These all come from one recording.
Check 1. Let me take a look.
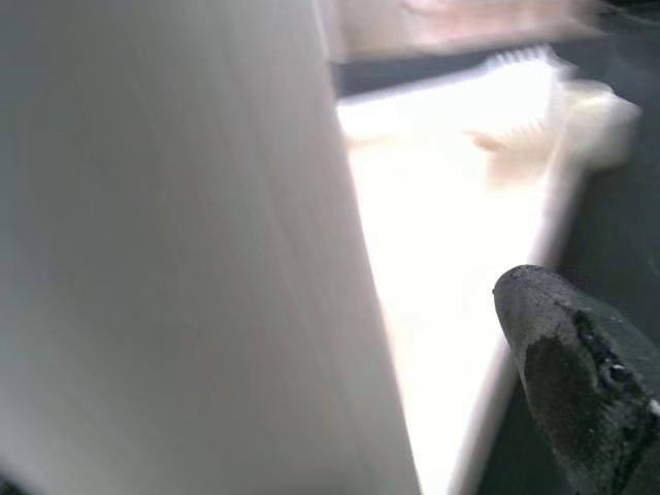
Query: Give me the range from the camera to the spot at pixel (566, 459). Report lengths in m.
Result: 0.072 metres.
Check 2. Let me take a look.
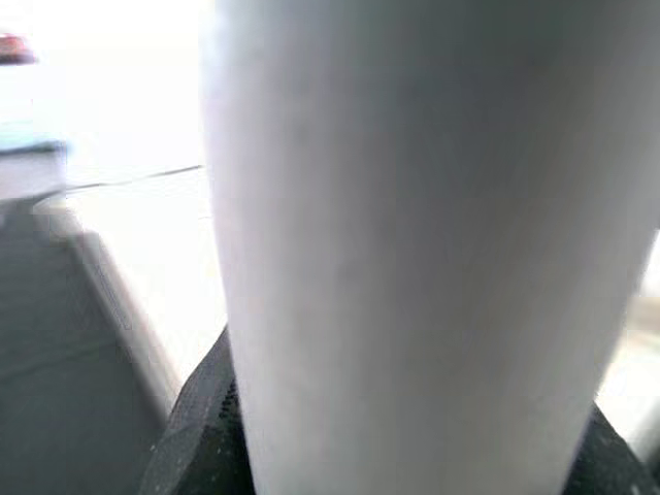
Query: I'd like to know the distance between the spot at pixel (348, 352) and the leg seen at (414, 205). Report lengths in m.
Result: 0.020 metres.
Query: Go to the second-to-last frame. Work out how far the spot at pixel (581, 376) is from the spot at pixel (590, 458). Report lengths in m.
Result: 0.013 metres.
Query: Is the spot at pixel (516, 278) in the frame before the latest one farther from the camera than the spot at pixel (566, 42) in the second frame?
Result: Yes.
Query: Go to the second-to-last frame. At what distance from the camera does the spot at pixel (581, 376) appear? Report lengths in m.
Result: 0.068 metres.
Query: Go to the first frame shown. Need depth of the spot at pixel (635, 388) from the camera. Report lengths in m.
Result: 0.060 metres.
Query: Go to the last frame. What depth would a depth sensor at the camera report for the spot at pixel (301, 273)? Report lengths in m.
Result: 0.049 metres.
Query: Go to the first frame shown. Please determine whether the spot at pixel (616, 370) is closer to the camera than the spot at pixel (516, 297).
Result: Yes.
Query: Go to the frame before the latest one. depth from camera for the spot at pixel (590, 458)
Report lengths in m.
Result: 0.067 metres.
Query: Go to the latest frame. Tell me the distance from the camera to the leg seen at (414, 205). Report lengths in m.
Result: 0.044 metres.
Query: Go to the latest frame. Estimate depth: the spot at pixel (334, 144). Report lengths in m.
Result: 0.043 metres.
